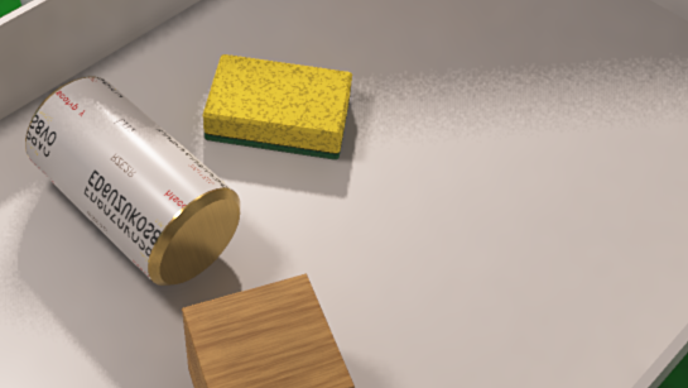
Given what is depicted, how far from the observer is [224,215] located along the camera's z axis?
0.516m

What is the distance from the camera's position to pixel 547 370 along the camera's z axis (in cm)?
52.2

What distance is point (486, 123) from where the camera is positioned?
62.8 centimetres

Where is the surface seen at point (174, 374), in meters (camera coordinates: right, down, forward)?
(-0.089, 0.096, 0.502)

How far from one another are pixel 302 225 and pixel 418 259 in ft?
0.232

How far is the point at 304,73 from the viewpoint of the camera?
609 millimetres

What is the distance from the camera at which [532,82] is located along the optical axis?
0.654 meters

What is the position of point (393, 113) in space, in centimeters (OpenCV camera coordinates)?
(3.2, -5.3, 62.8)

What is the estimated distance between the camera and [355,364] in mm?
515

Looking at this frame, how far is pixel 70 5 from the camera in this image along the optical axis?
58.5 cm

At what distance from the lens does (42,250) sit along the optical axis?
541mm
